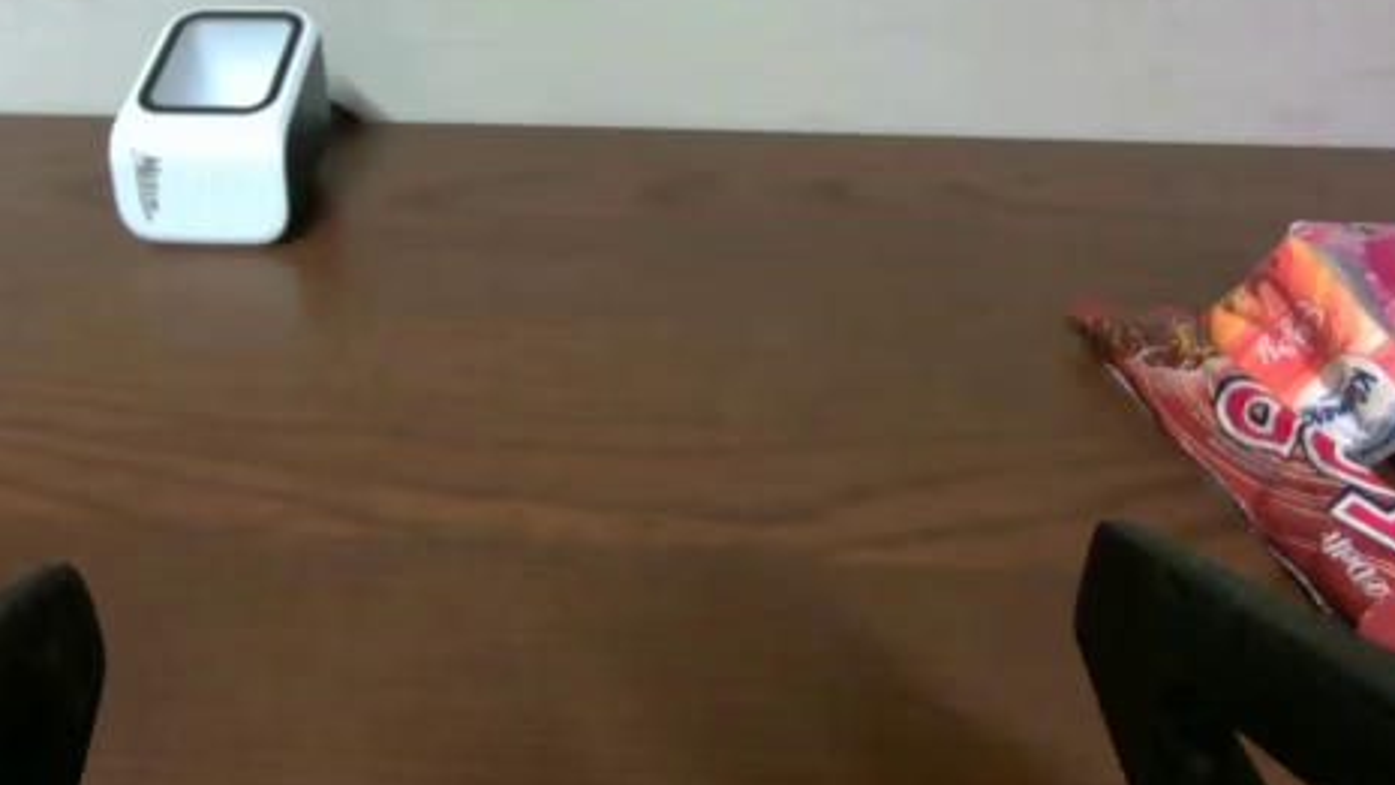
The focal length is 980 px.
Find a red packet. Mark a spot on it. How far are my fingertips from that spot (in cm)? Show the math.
Where the fingertips would meet: pixel (560, 634), depth: about 9.5 cm
Red packet: pixel (1369, 551), depth: about 28.6 cm
Ahead = object depth - fingertip depth = 28.6 - 9.5 = 19.1 cm
Right of the fingertips: about 24.0 cm
Down from the fingertips: about 4.7 cm
Distance = sqrt(ahead^2 + right^2 + down^2) = sqrt(19.1^2 + 24.0^2 + 4.7^2) = 31.0 cm
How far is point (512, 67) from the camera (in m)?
0.587
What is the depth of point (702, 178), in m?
0.552
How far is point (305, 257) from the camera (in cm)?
48.2
